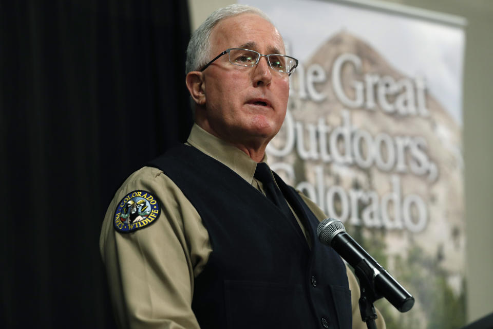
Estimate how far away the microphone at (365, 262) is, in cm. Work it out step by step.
Opposite edges: (321, 221), (408, 311)
Actual size parallel to the image plane: about 20.4 cm
Size in the image = sqrt((408 - 321)^2 + (311 - 221)^2) = 125 px
Focal length: about 1960 px
Distance from the camera = focal length * actual size / size in the image = 1960 * 20.4 / 125 = 319.9 cm
